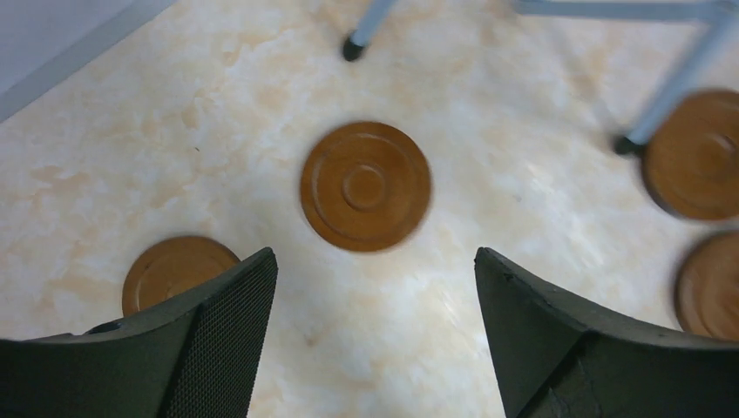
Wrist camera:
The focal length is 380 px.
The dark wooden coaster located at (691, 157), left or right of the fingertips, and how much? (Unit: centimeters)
right: 26.2 centimeters

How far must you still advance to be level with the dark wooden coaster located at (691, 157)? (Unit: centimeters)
15.1 centimeters

